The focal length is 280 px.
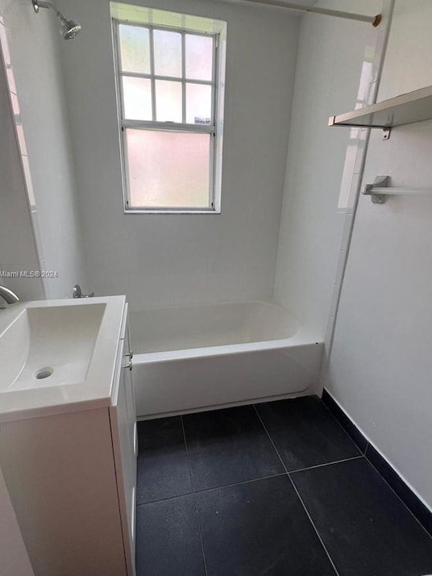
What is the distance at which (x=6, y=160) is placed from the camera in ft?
3.38

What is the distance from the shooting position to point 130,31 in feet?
5.68

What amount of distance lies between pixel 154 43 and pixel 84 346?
202 cm

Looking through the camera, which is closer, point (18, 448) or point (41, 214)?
point (18, 448)

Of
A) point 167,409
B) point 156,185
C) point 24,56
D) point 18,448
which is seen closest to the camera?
point 18,448

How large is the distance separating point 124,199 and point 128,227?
0.20 m

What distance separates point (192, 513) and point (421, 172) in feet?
5.60

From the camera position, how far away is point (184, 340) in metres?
2.37

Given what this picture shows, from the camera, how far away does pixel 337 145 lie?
1.57m

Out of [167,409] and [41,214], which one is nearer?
[41,214]

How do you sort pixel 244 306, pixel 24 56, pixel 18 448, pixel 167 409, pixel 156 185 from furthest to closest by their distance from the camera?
1. pixel 244 306
2. pixel 156 185
3. pixel 167 409
4. pixel 24 56
5. pixel 18 448

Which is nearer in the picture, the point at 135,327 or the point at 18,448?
the point at 18,448

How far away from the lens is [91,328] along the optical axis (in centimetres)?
113

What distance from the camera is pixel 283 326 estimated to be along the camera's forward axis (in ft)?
7.32

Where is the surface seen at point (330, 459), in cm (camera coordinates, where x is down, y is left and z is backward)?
(88, -59, -149)

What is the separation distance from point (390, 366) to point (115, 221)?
6.23ft

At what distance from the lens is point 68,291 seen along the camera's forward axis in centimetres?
159

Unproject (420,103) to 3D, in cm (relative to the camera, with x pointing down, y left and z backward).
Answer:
(-60, -66, -87)

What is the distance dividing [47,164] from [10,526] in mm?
1405

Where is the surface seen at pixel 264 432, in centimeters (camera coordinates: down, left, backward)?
(81, -28, -162)

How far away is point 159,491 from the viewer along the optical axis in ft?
4.25

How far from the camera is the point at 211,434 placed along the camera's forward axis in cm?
159

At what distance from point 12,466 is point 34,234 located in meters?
0.84
